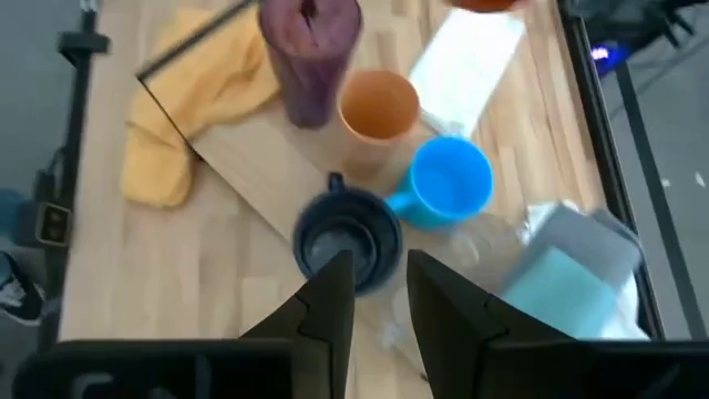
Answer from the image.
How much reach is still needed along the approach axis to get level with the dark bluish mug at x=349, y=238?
292 mm
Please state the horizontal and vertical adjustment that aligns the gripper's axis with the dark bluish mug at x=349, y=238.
15 mm to the left; 136 mm down
